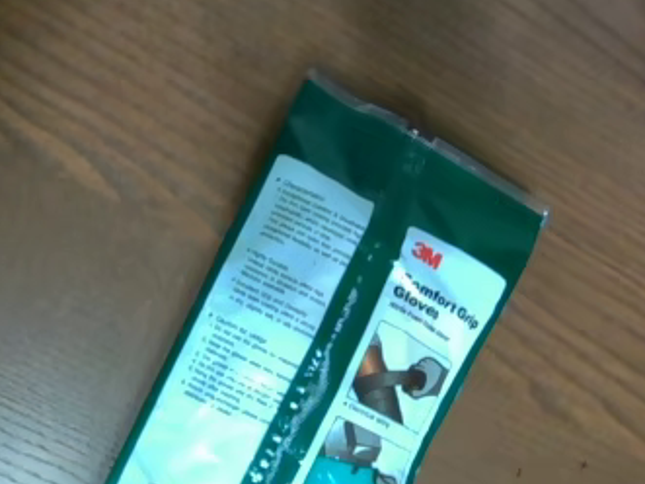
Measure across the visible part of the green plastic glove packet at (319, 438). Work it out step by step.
Physical span ~ 12.8 cm
Opposite edges: (166, 363), (412, 483)
Span in pixels = sqrt((412 - 166)**2 + (483 - 363)**2) = 274 px
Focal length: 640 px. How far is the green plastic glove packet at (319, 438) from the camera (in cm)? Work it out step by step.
Distance from the camera = focal length * physical span / span in pixels = 640 * 12.8 / 274 = 29.9 cm
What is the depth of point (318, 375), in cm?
28.2
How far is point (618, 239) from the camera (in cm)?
35.3
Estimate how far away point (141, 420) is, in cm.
28.3
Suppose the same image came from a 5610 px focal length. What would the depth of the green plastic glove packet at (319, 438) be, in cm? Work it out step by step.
Distance from the camera = focal length * physical span / span in pixels = 5610 * 12.8 / 274 = 262.1 cm
